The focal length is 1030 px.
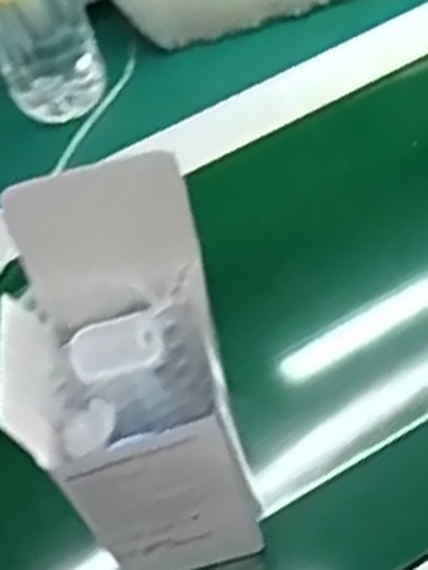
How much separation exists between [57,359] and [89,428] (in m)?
0.039

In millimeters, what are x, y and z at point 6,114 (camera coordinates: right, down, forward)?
(-146, -121, 752)

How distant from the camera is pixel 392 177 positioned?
1173 mm

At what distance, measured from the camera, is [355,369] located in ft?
3.524

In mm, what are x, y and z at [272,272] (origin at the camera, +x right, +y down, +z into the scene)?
(72, -16, 1255)

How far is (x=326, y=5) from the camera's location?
77.1 cm

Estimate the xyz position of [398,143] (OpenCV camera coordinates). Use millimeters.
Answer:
(208, -160, 1148)

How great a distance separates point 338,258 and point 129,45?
541 mm

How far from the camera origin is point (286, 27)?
2.538ft

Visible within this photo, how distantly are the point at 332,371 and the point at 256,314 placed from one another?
20.8 centimetres

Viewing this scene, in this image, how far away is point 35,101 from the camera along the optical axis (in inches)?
29.01

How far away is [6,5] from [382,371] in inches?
23.02

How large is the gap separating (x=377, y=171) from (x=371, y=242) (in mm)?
87

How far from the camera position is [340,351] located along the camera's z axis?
1071 mm

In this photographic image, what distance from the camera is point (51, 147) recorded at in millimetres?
733

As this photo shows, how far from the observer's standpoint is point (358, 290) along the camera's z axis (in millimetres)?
1235

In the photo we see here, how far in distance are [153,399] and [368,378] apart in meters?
0.654

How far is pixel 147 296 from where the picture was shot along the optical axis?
0.437 meters
